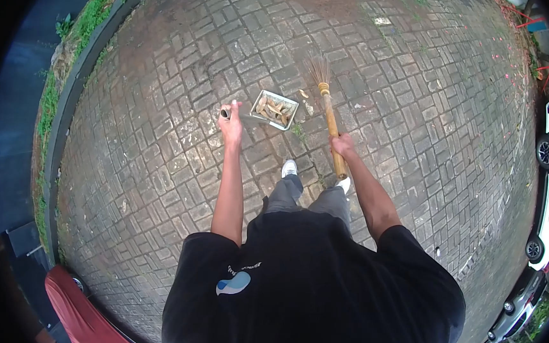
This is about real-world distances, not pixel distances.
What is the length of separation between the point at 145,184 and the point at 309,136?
145.8cm

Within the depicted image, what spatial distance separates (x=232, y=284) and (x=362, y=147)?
1353 mm

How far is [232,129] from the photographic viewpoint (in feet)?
1.580

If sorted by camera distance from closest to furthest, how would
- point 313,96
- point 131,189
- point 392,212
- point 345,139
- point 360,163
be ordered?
point 392,212, point 360,163, point 345,139, point 313,96, point 131,189

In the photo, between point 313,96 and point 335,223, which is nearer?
point 335,223

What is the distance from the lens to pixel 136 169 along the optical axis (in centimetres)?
149.1

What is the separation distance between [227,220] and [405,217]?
1643 millimetres

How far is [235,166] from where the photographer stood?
47.3 cm

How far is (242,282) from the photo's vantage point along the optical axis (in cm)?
23.0

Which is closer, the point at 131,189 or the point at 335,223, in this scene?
the point at 335,223

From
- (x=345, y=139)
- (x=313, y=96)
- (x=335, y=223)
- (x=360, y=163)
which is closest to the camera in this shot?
(x=335, y=223)

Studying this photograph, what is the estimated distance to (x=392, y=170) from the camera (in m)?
1.355

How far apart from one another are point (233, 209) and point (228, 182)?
64mm

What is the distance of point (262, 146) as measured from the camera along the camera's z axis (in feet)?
4.599

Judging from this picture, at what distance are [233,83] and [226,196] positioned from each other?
46.14 inches

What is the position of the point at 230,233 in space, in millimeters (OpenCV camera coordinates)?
(-96, 133, 404)

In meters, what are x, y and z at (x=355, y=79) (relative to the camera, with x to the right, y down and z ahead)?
(0.607, -0.706, 1.292)

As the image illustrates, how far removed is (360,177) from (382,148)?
42.29 inches

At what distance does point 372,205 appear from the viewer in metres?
0.412

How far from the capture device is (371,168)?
53.49 inches

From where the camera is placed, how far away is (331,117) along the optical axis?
71.5 centimetres

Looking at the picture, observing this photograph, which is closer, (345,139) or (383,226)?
(383,226)

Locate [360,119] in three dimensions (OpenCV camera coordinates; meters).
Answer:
(0.640, -0.392, 1.329)
